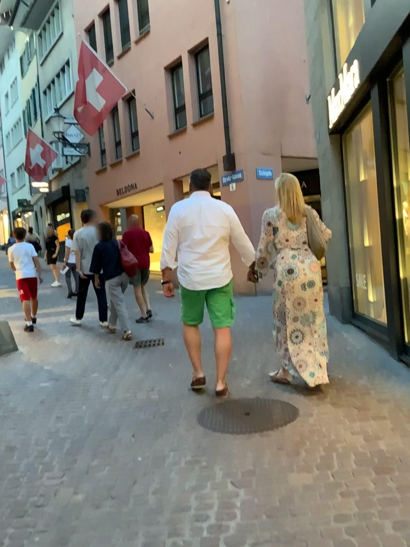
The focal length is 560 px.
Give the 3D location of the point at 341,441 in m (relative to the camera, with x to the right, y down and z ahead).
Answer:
(0.79, 0.98, 3.26)

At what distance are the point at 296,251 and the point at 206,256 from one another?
2.26 feet

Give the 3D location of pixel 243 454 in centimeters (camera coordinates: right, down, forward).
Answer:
(22, 104, 323)

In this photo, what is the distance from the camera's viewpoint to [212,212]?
4.30 meters

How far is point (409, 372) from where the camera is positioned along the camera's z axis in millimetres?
4354

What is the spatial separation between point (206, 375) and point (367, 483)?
2006 millimetres

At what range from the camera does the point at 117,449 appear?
3.50m

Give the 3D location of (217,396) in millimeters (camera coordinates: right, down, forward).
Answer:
(98, 965, 4406)

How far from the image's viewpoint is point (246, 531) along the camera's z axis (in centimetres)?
242

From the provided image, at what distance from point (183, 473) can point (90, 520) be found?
59 centimetres

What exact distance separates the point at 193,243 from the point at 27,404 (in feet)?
6.17

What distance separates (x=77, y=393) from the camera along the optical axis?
15.7ft

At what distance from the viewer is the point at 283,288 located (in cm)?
433

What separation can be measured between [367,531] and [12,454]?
7.36 ft

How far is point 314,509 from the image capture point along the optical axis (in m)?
2.52

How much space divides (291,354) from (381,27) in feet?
8.23

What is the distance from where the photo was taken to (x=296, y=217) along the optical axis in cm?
435

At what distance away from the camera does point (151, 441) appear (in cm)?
359
